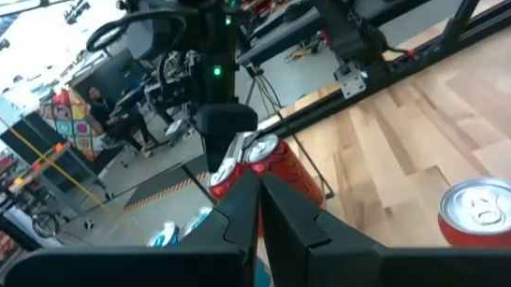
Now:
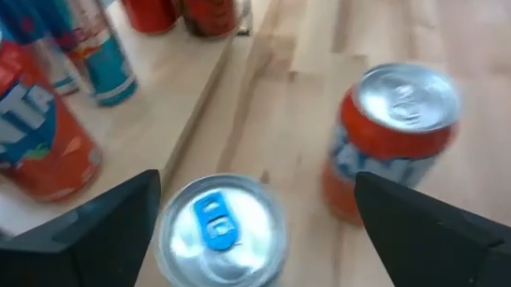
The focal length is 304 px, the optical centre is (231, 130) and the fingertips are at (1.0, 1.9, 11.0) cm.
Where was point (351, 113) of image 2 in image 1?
[451, 232]
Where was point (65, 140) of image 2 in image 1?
out of view
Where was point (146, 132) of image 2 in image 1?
out of view
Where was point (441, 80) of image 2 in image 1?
[504, 184]
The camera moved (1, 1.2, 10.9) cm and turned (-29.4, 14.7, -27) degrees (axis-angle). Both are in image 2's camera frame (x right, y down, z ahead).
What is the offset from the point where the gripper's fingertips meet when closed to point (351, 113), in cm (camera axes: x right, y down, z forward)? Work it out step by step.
In image 1: (451, 232)
Lens distortion: small
With the camera's turn undone = (451, 232) rotated by (29.4, -14.7, 27) degrees = (315, 129)
Parallax in x = 315 − 351 = -36 px
Pixels from centre = 315 − 231 = 84 px
Depth = (focal length × move right − pixels from centre × move ahead) / parallax = (304 × 1 − 84 × 10.9) / (-36) = (304 − 915.6) / (-36) = -611.6 / (-36) = 17.0 cm
Right of the camera = (x − centre x) × depth / focal length = (351 − 231) × 17.0 / 304 = 6.7 cm
Down from the camera = (y − centre y) × depth / focal length = (113 − 130) × 17.0 / 304 = -1.0 cm
Offset = (right, down, depth) − fingertips = (6.7, -1.0, 17.0) − (1.0, 1.9, 11.0) = (5.7, -2.9, 6.0) cm
Between the fingers? no
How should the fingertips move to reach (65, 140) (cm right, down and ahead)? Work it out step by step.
In image 1: out of view, so can't triangulate
Depth by eye ≈ 20.6 cm
Right of the camera = (x − centre x) × depth / focal length = (65 − 231) × 20.6 / 304 = -11.2 cm
Down from the camera = (y − centre y) × depth / focal length = (140 − 130) × 20.6 / 304 = 0.7 cm
Offset = (right, down, depth) − fingertips = (-11.2, 0.7, 20.6) − (1.0, 1.9, 11.0) = (-12.2, -1.2, 9.6) cm
Between the fingers? no
